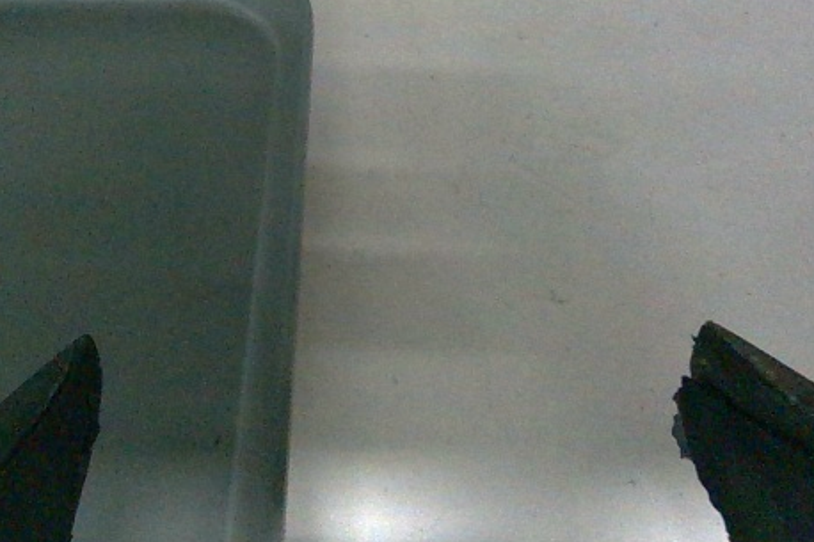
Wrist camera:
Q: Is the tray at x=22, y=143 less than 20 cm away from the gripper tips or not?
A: yes
